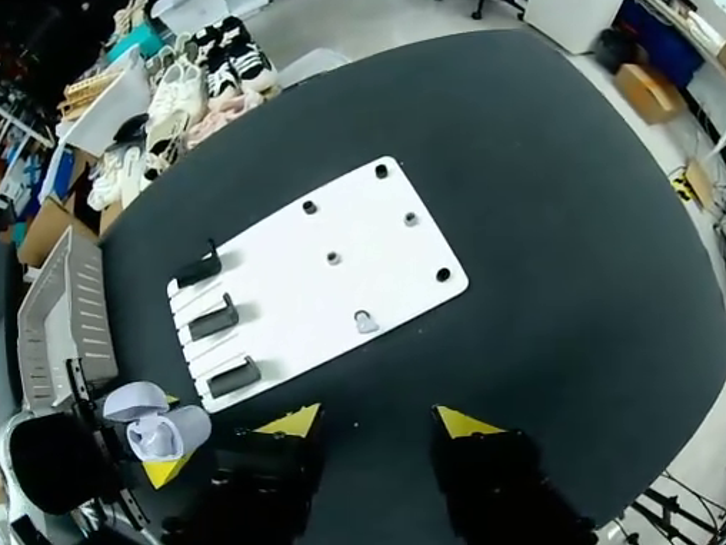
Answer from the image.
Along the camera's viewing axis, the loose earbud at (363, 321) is 24 cm out.
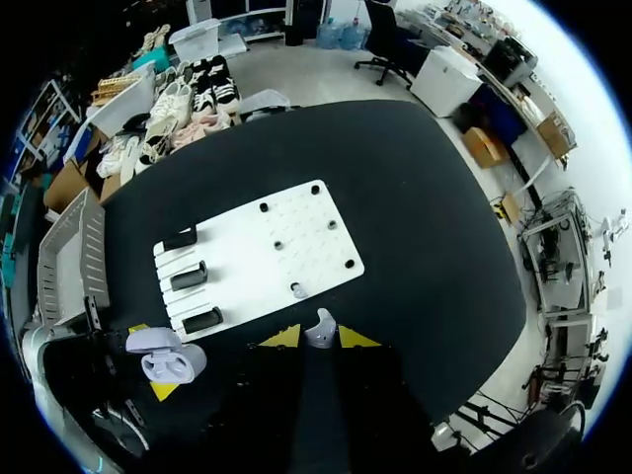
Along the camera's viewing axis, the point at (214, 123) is 55 cm out.
